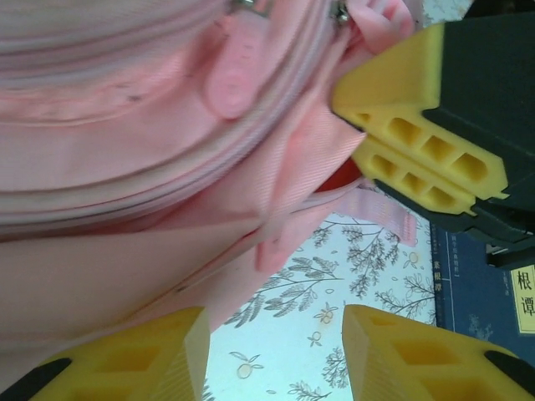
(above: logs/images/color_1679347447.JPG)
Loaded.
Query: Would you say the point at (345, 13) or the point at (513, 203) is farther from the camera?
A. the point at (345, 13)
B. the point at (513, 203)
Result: A. the point at (345, 13)
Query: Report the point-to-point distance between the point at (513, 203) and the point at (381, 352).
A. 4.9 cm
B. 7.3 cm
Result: B. 7.3 cm
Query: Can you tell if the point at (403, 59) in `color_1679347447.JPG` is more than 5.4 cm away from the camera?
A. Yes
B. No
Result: A. Yes
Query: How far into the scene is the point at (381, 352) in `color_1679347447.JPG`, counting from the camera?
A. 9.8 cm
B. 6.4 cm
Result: B. 6.4 cm
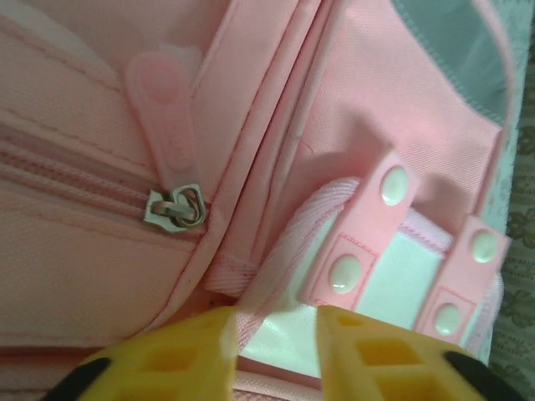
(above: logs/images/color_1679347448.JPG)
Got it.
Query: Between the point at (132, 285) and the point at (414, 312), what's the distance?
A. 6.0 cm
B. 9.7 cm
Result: B. 9.7 cm
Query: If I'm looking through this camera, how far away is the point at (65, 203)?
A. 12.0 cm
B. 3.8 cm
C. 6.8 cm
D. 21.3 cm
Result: C. 6.8 cm
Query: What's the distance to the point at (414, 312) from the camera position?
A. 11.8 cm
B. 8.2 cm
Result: A. 11.8 cm
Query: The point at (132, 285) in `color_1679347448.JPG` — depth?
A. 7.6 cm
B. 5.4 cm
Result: A. 7.6 cm
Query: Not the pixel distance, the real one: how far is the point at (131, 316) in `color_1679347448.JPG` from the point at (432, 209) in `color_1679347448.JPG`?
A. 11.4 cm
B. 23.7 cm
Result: A. 11.4 cm
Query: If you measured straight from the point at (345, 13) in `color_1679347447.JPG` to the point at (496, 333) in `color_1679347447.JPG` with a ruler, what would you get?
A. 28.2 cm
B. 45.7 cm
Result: A. 28.2 cm
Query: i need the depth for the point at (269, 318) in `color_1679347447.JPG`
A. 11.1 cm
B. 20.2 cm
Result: B. 20.2 cm
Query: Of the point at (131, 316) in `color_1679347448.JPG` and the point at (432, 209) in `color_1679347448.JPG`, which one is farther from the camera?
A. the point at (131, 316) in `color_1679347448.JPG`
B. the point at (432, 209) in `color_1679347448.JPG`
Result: B. the point at (432, 209) in `color_1679347448.JPG`
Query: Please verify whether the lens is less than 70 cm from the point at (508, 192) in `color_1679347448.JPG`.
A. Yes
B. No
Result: A. Yes
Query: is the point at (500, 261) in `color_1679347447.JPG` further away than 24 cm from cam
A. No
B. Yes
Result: A. No
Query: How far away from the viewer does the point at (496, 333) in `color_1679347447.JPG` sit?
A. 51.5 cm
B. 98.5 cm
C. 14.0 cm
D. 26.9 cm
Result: D. 26.9 cm
